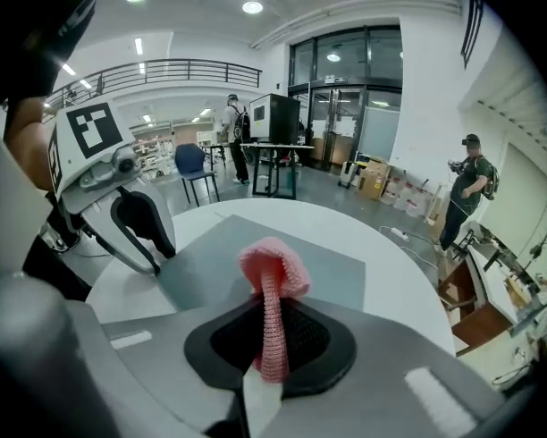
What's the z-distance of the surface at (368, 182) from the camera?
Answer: About 2.30 metres.
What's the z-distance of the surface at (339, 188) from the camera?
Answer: About 2.68 metres.
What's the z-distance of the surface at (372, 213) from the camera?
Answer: About 1.83 metres.
